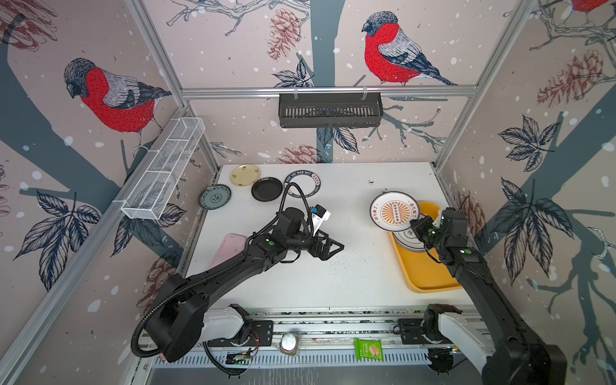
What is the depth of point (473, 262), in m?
0.56
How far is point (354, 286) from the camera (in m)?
0.84
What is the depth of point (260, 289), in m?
0.84
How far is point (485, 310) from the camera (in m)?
0.48
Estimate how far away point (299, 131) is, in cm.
112.3
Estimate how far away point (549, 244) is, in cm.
66.2
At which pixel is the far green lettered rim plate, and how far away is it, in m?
(315, 178), 1.159 m
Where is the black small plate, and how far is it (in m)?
(268, 189), 1.101 m
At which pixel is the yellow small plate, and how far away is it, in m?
(249, 174), 1.185 m
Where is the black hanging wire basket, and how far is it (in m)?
(364, 109), 0.950 m
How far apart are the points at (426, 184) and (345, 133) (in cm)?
47.6
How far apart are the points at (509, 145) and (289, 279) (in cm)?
90.4
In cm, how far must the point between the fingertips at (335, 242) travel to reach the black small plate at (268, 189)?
47.2
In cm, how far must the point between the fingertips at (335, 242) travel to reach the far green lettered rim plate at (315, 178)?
45.2
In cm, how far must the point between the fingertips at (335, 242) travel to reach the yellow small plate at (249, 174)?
62.5
